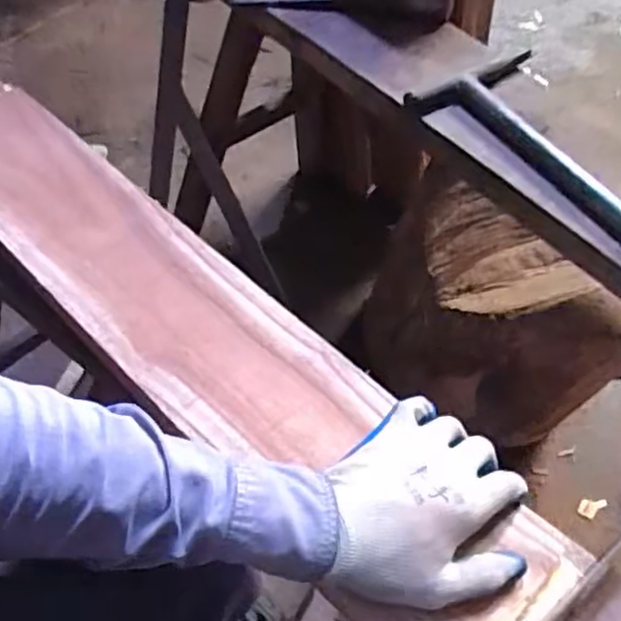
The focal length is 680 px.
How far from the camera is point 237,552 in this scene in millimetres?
371

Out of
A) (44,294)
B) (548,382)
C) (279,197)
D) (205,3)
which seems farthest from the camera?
(205,3)

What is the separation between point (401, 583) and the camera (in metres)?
0.389

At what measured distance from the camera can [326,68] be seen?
2.618 ft

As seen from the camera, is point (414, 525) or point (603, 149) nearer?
point (414, 525)

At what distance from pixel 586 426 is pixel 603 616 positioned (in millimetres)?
698

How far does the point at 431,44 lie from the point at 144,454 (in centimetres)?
65.9

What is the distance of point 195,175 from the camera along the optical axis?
110.6 cm

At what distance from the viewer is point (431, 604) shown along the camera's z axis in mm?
399

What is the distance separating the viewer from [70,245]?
0.559 meters

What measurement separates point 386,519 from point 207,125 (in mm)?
773

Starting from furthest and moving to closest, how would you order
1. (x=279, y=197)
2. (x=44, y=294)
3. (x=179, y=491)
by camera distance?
(x=279, y=197)
(x=44, y=294)
(x=179, y=491)

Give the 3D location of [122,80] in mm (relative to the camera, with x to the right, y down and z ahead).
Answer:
(-476, -565, 1736)

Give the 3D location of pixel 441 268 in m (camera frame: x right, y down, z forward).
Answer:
(0.159, -0.048, 0.870)

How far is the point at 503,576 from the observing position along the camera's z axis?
0.412 m

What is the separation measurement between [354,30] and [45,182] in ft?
1.470

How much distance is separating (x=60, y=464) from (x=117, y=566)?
0.089 meters

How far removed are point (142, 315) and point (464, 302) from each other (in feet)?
1.518

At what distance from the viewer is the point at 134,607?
427 mm

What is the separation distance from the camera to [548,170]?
0.692 metres

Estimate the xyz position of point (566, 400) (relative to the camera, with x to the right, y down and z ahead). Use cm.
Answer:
(32.6, 12.1, 89.4)

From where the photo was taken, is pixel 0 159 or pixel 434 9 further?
pixel 434 9

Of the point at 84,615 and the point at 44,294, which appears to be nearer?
the point at 84,615
